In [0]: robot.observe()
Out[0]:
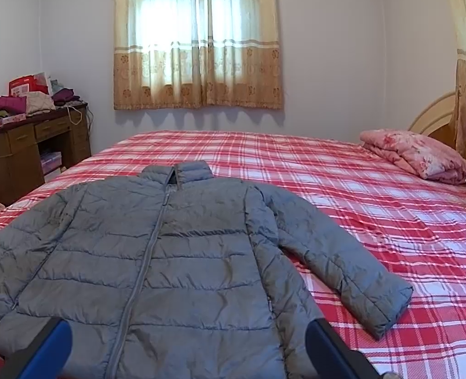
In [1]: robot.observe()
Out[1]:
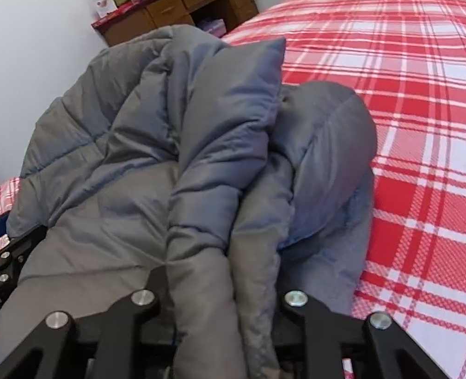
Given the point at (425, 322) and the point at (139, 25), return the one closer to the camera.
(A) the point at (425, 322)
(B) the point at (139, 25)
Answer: (A) the point at (425, 322)
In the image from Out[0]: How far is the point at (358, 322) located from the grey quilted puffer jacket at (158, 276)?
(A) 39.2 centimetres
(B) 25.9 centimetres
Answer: (B) 25.9 centimetres
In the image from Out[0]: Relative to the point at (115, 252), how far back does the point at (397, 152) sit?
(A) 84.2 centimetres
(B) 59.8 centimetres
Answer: (A) 84.2 centimetres
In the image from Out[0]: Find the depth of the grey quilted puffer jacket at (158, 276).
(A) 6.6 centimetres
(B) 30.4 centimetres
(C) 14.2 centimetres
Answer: (B) 30.4 centimetres
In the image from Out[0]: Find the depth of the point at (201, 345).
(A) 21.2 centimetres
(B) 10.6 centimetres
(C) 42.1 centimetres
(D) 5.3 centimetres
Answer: (A) 21.2 centimetres
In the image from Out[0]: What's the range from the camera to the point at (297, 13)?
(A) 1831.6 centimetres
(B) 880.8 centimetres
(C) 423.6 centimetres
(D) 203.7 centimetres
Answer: (D) 203.7 centimetres
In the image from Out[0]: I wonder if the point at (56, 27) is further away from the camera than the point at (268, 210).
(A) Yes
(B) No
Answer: (A) Yes
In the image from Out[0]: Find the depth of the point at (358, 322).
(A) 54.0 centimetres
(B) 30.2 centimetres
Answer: (B) 30.2 centimetres
